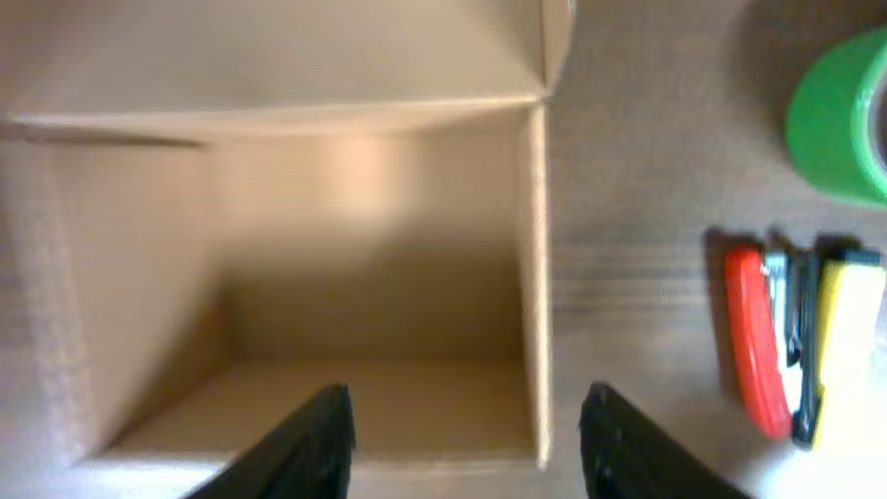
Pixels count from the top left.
Starting at the middle of the photo, does the path to the lid near (139, 40) head towards or away from the left border?
Answer: Towards.
Suppose the box near (273, 145) gets flicked horizontally so it crosses the whole picture before leaving. Does it go right or left?
Answer: Right.
